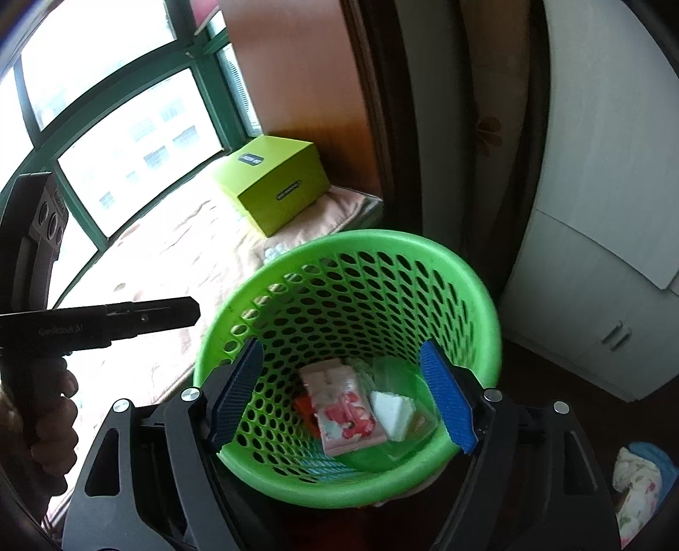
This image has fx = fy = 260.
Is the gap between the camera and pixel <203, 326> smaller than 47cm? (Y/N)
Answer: Y.
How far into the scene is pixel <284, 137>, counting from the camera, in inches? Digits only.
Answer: 17.7
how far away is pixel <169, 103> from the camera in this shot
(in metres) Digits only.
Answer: 0.620
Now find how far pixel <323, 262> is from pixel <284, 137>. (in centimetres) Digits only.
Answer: 29.8
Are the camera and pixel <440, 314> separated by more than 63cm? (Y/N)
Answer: N.
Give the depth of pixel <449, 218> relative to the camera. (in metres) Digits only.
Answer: 0.607
